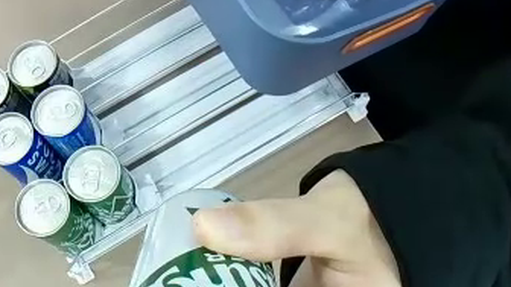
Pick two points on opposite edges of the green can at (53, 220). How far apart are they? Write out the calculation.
Actual size ~ 4.4 cm
Edge pixels: (38, 236), (73, 200)
Size in the image = sqrt((73 - 38)**2 + (236 - 200)**2) = 50 px
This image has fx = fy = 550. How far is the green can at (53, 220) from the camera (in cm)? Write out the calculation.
Depth = focal length * actual size / size in the image = 550 * 4.4 / 50 = 48.4 cm
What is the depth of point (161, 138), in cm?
61.8
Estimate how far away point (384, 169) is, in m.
0.246
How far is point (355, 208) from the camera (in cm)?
23.4
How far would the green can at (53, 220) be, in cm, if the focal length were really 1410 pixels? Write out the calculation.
Depth = focal length * actual size / size in the image = 1410 * 4.4 / 50 = 124.1 cm
